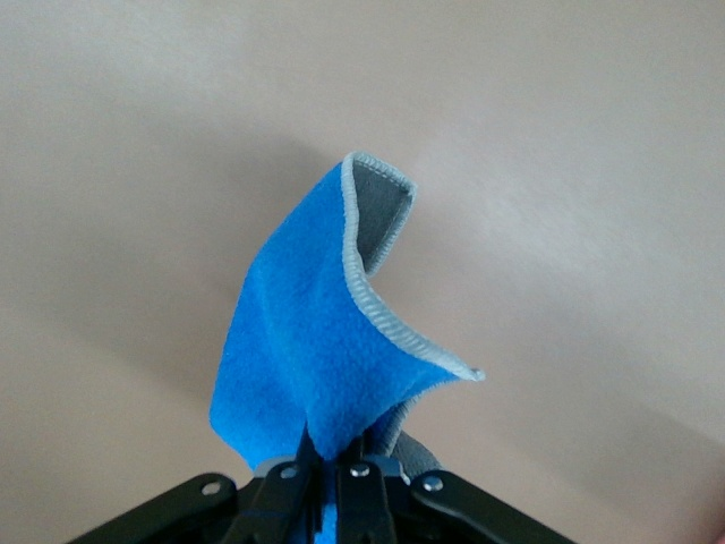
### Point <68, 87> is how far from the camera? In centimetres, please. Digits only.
44.8

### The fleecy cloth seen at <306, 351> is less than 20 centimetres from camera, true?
Yes.

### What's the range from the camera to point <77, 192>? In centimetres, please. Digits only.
46.4

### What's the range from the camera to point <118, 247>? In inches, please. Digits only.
18.4

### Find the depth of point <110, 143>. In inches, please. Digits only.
17.7

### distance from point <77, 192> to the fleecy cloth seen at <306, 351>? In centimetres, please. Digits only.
43.9

